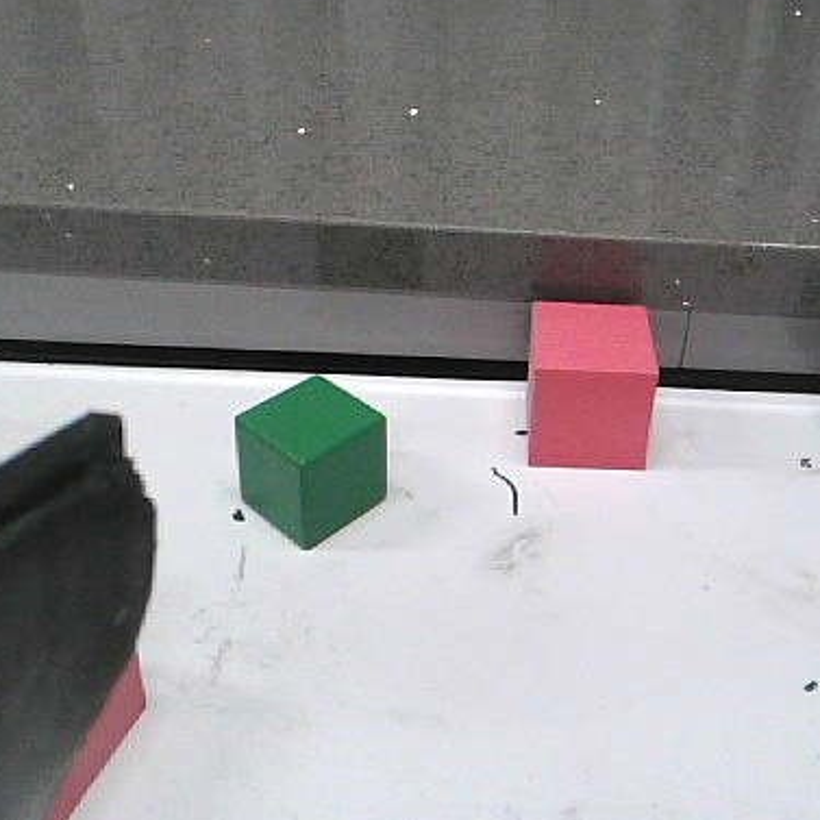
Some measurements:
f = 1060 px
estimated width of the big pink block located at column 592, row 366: 6.0 cm
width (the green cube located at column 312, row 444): 7.2 cm
